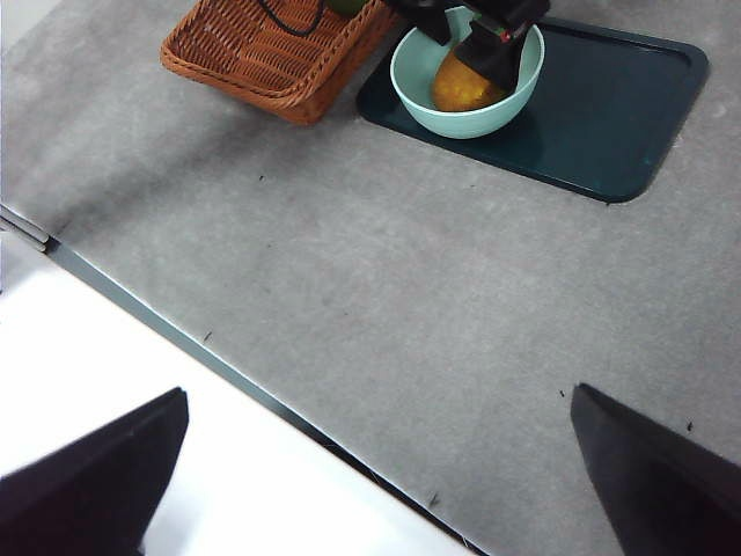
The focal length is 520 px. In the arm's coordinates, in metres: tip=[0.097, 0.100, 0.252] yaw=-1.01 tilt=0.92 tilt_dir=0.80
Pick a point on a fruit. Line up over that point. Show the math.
Fruit: pixel (460, 87)
Going straight down, the gripper lands at: (489, 509)
Gap right in the image ≈ 0.011 m, ignoring height (the point only appears left of the landing spot because of the viewpoint)
Gap up in the image ≈ 0.301 m
Image right, in the arm's axes = (cos(yaw), sin(yaw)) = (cos(-1.01), sin(-1.01)) = (0.532, -0.847)
Image up, in the arm's axes = (-sin(yaw), cos(yaw)) = (0.847, 0.532)
Move = gap right × image right + gap up × image up = 0.011 × (0.532, -0.847) + 0.301 × (0.847, 0.532) = (0.261, 0.151) m
Target = tip + move = (0.097, 0.100) + (0.261, 0.151) = (0.358, 0.251) m
Length of the move = √(0.261² + 0.151²) = 0.302 m
Lined up to begin with (within 0.02 m)? 0.302 ≥ 0.02, so no
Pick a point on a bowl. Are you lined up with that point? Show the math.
Bowl: pixel (463, 116)
Going straight down, the gripper lands at: (489, 509)
Gap right in the image ≈ 0.012 m, ignoring height (the point only appears left of the landing spot because of the viewpoint)
Gap up in the image ≈ 0.262 m
Image right, in the arm's axes = (cos(yaw), sin(yaw)) = (cos(-1.01), sin(-1.01)) = (0.532, -0.847)
Image up, in the arm's axes = (-sin(yaw), cos(yaw)) = (0.847, 0.532)
Move = gap right × image right + gap up × image up = 0.012 × (0.532, -0.847) + 0.262 × (0.847, 0.532) = (0.228, 0.129) m
Target = tip + move = (0.097, 0.100) + (0.228, 0.129) = (0.325, 0.229) m
Length of the move = √(0.228² + 0.129²) = 0.262 m
Lined up (within 0.02 m)? 0.262 ≥ 0.02, so no
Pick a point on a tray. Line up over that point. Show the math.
Tray: pixel (614, 116)
Going straight down, the gripper lands at: (489, 509)
Gap right in the image ≈ 0.126 m
Gap up in the image ≈ 0.285 m
Image right, in the arm's axes = (cos(yaw), sin(yaw)) = (cos(-1.01), sin(-1.01)) = (0.532, -0.847)
Image up, in the arm's axes = (-sin(yaw), cos(yaw)) = (0.847, 0.532)
Move = gap right × image right + gap up × image up = 0.126 × (0.532, -0.847) + 0.285 × (0.847, 0.532) = (0.308, 0.045) m
Target = tip + move = (0.097, 0.100) + (0.308, 0.045) = (0.405, 0.145) m
Length of the move = √(0.308² + 0.045²) = 0.311 m
Lined up to begin with (within 0.02 m)? 0.311 ≥ 0.02, so no
